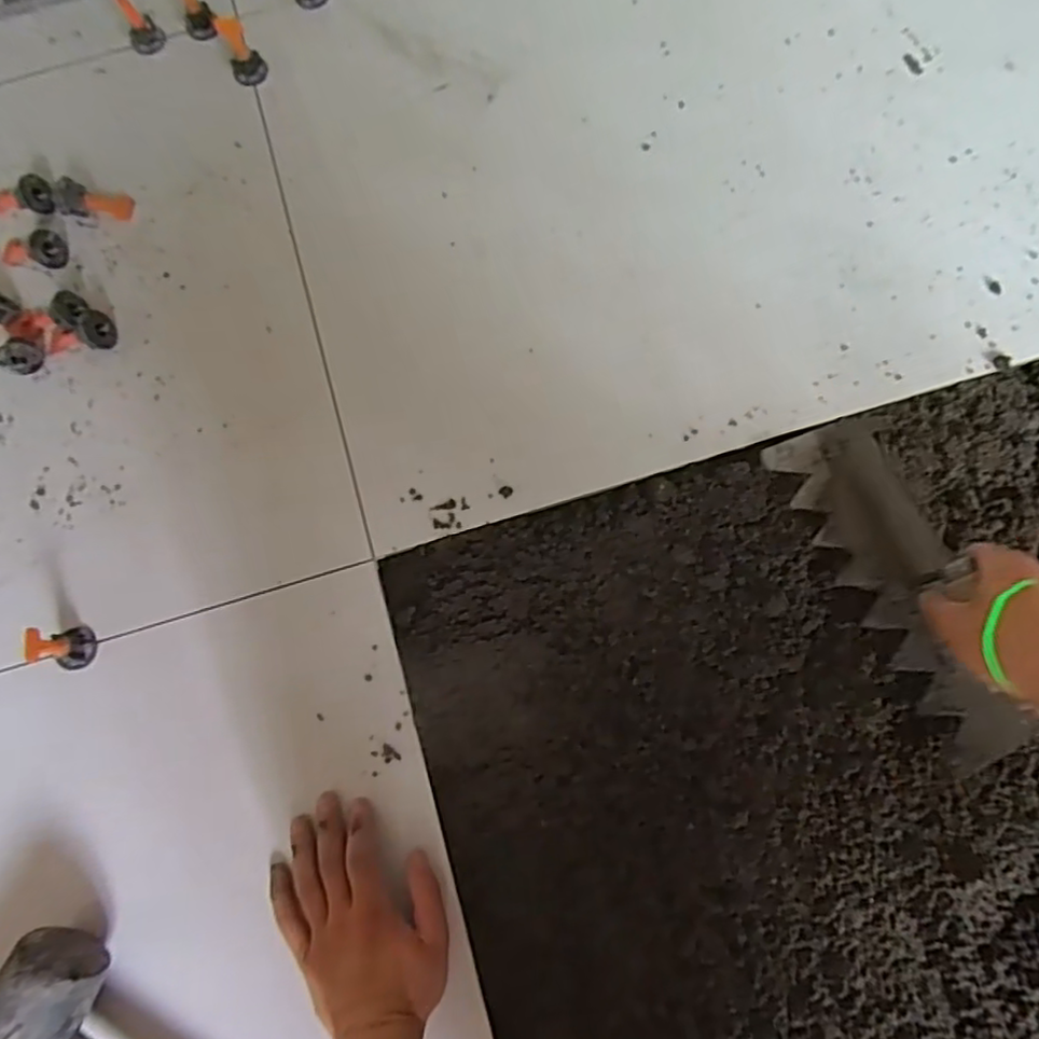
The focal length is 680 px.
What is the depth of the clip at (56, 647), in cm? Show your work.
Edges: (23, 650), (98, 647)
Actual span ≈ 5.8 cm
Span in pixels = √((98 − 23)² + (650 − 647)²) = 75 px
Depth = focal length × actual span / span in pixels = 680 × 5.8 / 75 = 52.6 cm
